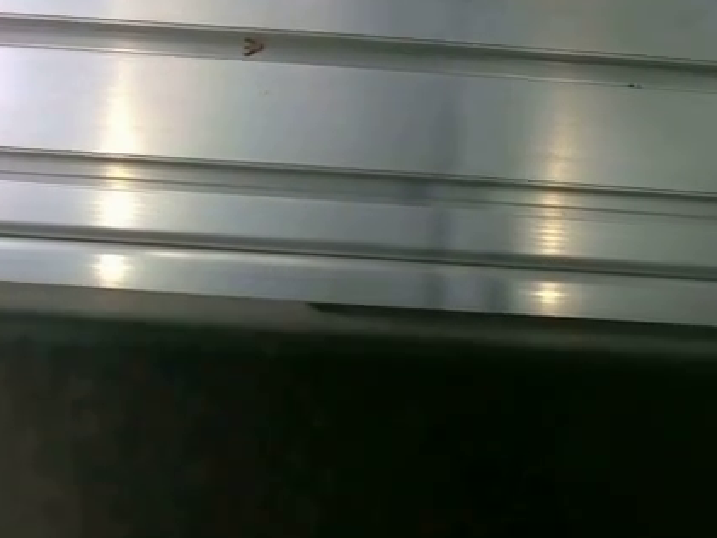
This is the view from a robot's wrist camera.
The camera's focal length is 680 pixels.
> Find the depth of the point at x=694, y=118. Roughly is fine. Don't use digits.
twenty-two centimetres
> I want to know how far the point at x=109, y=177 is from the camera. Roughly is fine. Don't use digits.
twenty centimetres
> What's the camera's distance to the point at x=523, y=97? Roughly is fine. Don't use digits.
twenty-one centimetres
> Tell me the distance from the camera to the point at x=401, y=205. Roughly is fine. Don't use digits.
twenty-one centimetres
